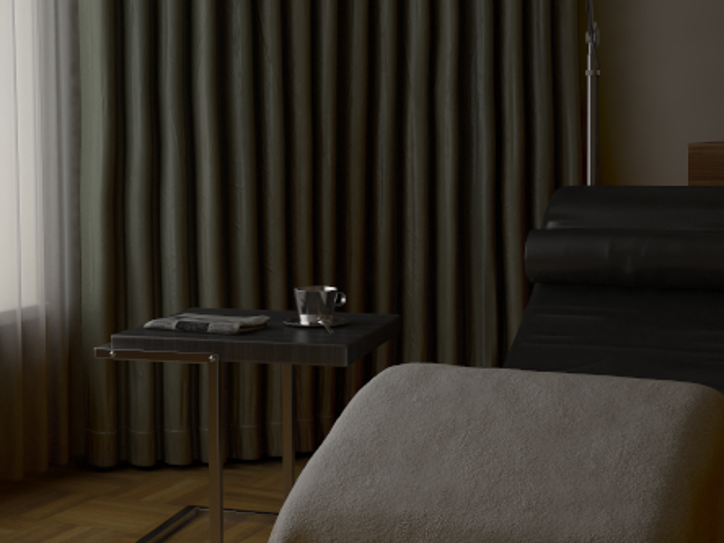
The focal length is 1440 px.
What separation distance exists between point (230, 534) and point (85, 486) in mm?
600

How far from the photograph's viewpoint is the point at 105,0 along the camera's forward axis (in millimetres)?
3840

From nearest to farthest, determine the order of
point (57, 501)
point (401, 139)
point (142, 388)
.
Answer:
point (57, 501)
point (142, 388)
point (401, 139)

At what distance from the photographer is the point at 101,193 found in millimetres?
3899

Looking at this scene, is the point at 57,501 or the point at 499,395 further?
the point at 57,501

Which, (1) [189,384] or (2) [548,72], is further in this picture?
(2) [548,72]

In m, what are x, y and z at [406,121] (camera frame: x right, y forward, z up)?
(0.13, 4.30, 0.44)

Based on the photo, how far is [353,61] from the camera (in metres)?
4.19

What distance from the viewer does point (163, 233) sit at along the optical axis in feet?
13.1

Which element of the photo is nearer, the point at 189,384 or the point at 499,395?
the point at 499,395

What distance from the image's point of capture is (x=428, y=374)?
8.67 ft

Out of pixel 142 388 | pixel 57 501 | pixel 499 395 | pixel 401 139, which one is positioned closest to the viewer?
pixel 499 395

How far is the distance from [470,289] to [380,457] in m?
2.04

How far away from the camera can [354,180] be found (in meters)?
4.23

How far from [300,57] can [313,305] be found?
115 cm

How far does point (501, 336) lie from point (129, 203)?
1.22 metres

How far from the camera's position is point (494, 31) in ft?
14.4

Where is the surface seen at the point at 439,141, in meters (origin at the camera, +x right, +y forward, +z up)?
(0.23, 4.33, 0.39)

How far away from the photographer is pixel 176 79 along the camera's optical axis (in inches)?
154

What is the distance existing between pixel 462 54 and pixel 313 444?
124 centimetres

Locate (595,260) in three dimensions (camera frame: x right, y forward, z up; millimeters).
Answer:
(537, 3444, 29)

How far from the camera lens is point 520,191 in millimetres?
4367

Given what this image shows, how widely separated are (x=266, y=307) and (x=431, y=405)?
1.65 meters
